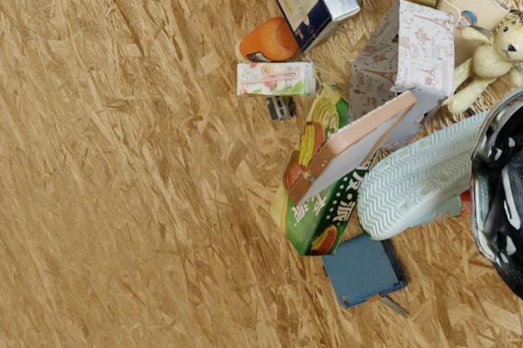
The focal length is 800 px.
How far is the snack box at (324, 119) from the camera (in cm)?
118.0
